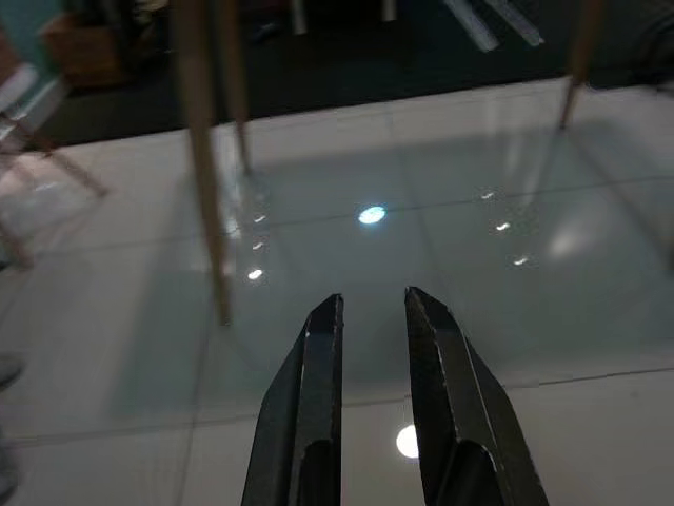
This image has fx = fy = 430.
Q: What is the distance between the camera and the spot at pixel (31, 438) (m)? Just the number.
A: 0.853
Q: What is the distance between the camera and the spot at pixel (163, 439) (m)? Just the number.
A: 0.826
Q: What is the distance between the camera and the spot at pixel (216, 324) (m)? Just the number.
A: 0.996
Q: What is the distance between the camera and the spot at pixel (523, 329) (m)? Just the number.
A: 0.905
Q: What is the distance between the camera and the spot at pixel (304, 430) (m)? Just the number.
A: 0.067
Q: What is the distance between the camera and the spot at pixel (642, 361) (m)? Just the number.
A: 0.852
